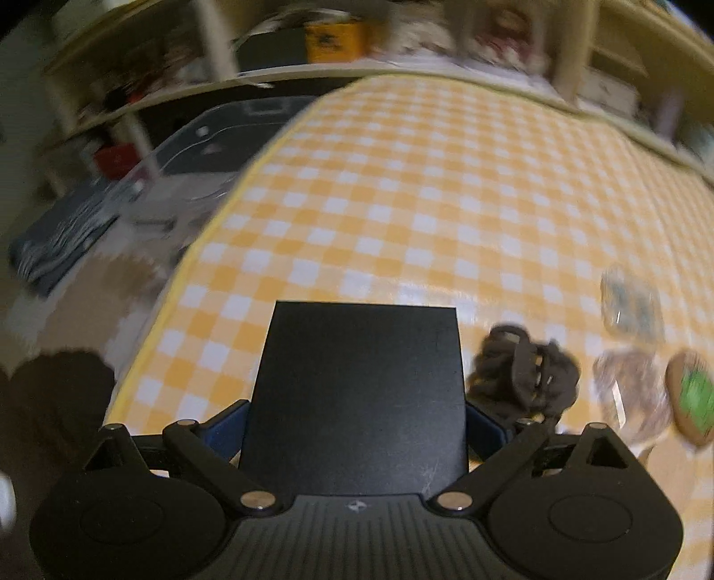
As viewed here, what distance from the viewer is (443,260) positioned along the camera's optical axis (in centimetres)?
23.4

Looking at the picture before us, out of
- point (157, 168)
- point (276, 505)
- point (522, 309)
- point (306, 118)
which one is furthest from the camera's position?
point (157, 168)

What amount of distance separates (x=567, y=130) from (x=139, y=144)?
1.011 metres

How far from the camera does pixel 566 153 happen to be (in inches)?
12.82

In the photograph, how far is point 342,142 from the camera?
1.004 ft

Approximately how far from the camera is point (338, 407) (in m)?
0.127

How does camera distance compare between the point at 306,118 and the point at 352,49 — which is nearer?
the point at 306,118

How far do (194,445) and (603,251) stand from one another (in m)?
0.346

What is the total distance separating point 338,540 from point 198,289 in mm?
205

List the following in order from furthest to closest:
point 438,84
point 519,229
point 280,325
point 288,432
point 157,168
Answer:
1. point 157,168
2. point 438,84
3. point 519,229
4. point 280,325
5. point 288,432

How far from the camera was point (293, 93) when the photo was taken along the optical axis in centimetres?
53.4

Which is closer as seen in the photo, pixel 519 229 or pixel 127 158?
pixel 519 229

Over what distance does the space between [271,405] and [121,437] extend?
2.49 inches

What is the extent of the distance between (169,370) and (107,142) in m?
1.036

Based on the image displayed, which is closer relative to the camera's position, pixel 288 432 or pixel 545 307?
pixel 288 432

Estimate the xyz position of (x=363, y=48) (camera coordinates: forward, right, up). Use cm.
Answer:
(49.4, 1.7, 55.3)

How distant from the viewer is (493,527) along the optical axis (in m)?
0.050

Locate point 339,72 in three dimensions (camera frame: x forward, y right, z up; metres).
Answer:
(0.471, -0.028, 0.454)

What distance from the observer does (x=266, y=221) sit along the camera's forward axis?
0.808 feet

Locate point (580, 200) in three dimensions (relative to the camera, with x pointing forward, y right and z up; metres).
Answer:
(0.281, 0.244, 0.135)

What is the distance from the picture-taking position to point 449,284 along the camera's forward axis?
0.224 meters

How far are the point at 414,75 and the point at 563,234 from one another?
1.245ft

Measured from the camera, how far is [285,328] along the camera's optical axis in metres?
0.150
